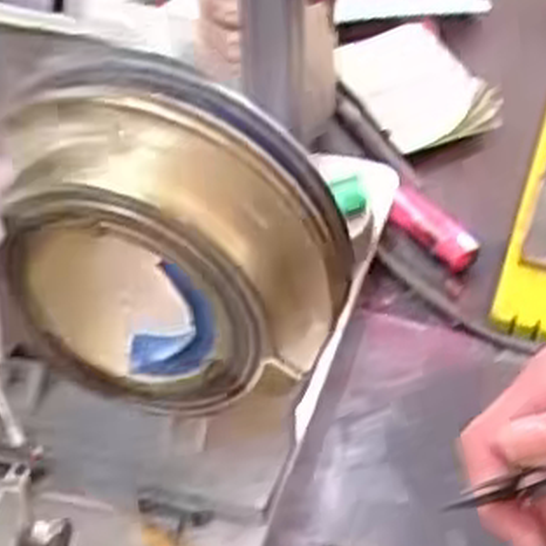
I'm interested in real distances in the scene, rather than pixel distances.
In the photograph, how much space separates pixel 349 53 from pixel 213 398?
1.145 feet

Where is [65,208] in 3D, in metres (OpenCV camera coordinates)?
(-0.059, -0.018, 0.303)

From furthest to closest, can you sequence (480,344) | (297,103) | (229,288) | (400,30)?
(400,30)
(297,103)
(480,344)
(229,288)

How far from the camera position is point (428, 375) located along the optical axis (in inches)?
19.47

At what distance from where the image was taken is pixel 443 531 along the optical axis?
0.44 meters

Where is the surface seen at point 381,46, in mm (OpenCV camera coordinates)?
(66, -137, 651)

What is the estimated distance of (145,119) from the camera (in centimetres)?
29.8

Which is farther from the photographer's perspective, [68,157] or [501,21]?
[501,21]

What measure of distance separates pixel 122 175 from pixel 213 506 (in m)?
0.15

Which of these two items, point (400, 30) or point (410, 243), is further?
point (400, 30)

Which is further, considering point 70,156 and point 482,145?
point 482,145

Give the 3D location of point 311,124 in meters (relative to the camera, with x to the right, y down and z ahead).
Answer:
(0.022, -0.083, 0.600)

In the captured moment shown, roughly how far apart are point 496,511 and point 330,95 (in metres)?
0.33

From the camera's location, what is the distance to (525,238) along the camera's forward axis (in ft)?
1.76

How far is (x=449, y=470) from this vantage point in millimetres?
454

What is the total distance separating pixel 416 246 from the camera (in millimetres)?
549

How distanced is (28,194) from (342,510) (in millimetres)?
211

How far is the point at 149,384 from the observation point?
347mm

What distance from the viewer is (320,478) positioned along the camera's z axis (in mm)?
455

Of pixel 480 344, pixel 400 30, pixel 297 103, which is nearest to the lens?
pixel 480 344

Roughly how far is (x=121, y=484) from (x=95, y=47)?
17.8cm

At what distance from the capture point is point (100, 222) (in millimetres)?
302

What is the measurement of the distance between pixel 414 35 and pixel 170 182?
396 millimetres
